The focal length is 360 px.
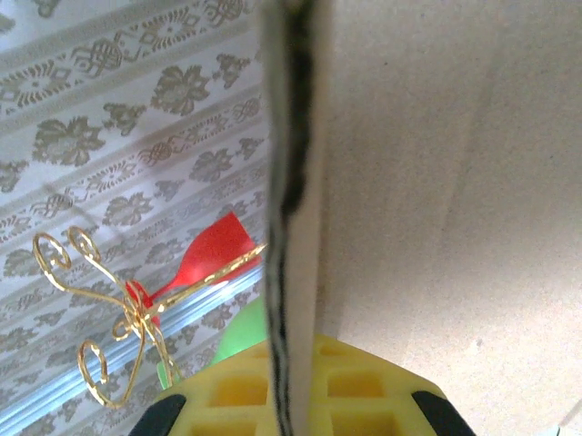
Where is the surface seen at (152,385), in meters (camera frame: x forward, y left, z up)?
(0.734, 0.295, -0.350)

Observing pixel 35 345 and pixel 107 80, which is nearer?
pixel 107 80

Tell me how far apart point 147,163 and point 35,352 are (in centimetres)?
43.7

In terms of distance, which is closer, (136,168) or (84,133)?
(84,133)

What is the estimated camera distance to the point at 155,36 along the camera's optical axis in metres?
0.350

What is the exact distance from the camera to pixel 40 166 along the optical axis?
0.381 metres

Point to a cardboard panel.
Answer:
(436, 182)

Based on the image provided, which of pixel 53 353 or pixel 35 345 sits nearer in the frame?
pixel 35 345

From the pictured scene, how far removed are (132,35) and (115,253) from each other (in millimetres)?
341

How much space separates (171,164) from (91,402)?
0.570 metres

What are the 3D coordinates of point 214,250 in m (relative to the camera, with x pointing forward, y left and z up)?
(0.453, 0.101, -0.042)

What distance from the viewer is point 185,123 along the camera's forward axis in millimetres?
449

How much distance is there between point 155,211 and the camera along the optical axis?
53.4 cm

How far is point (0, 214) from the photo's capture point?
396 mm

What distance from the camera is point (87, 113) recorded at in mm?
369

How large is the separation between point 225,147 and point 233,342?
0.273 metres

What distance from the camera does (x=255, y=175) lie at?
611mm

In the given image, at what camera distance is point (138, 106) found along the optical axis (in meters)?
0.395
